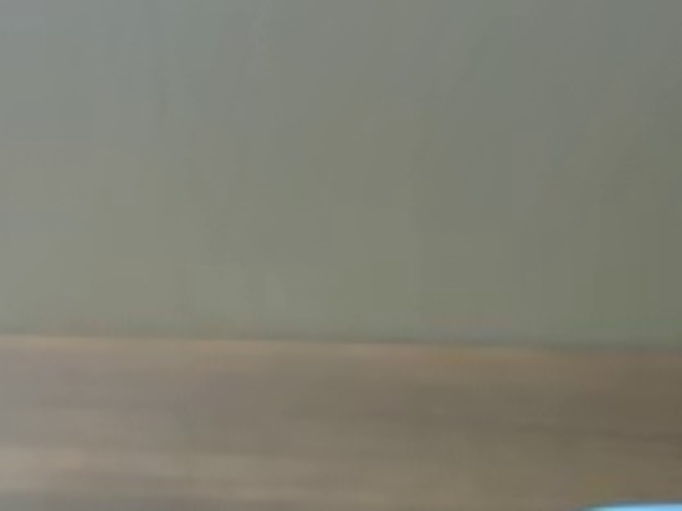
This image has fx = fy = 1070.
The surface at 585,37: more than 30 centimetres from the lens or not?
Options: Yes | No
Yes
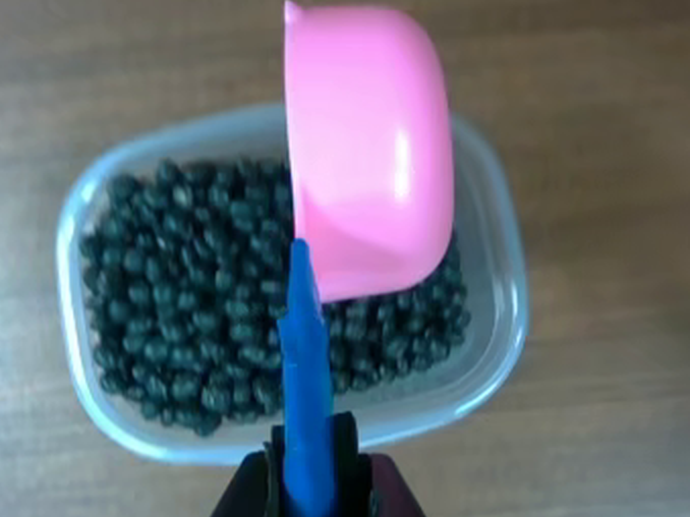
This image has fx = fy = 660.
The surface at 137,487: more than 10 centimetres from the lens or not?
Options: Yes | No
Yes
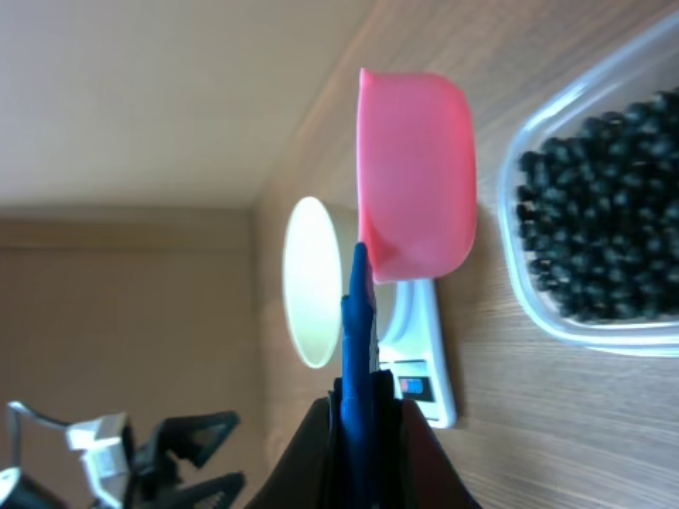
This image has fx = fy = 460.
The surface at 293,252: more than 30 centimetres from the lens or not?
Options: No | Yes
Yes
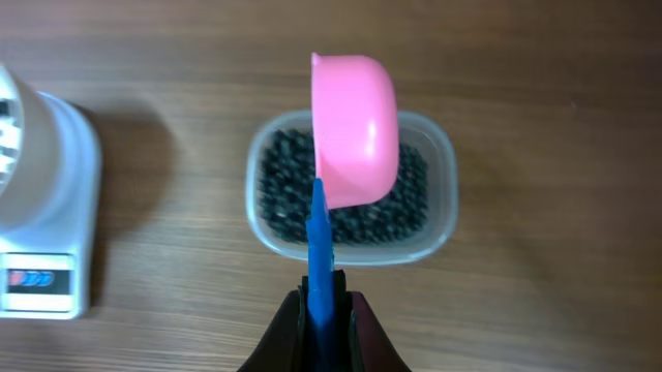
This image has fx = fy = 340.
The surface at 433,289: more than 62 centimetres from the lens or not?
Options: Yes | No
No
